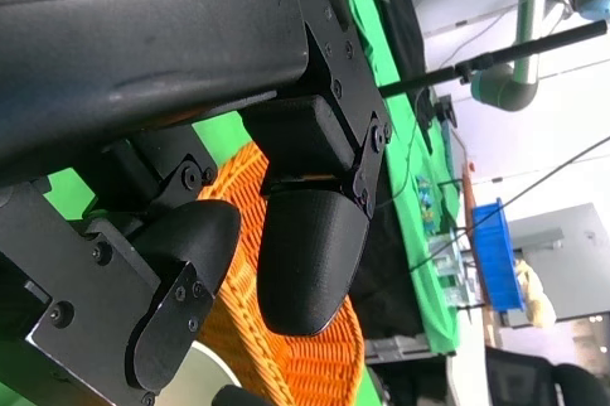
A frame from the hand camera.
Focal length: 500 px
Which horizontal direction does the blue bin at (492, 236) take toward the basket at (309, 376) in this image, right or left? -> left
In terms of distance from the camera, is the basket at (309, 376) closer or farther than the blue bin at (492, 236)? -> closer
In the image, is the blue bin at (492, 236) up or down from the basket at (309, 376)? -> up
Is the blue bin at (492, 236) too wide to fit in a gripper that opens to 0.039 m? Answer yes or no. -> yes
